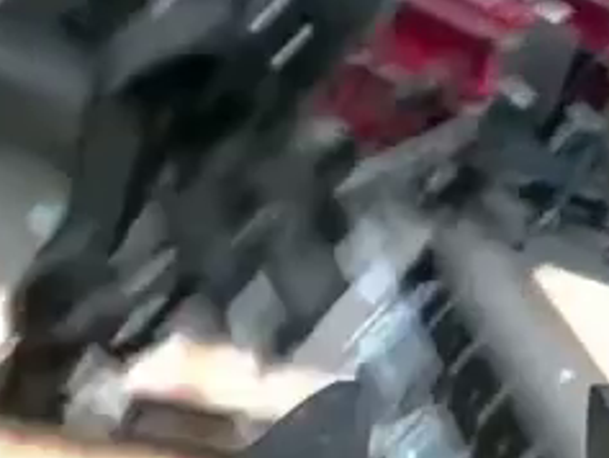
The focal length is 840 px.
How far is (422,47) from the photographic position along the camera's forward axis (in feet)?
10.858

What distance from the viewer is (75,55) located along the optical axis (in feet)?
8.651

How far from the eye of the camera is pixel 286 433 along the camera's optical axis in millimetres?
87

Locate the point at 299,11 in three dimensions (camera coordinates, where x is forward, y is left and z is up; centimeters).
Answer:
(38.0, 0.1, 9.7)

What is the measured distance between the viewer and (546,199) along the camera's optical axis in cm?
396.1

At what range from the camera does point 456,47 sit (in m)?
3.317

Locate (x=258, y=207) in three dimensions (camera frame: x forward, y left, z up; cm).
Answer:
(33.6, 1.7, 0.8)

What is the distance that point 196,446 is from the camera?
777 mm

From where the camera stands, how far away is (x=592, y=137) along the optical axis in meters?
3.885

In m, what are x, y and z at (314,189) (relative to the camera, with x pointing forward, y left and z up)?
(0.320, -0.005, 0.015)

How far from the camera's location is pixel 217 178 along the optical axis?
35.2 centimetres

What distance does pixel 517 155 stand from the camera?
391.5 cm
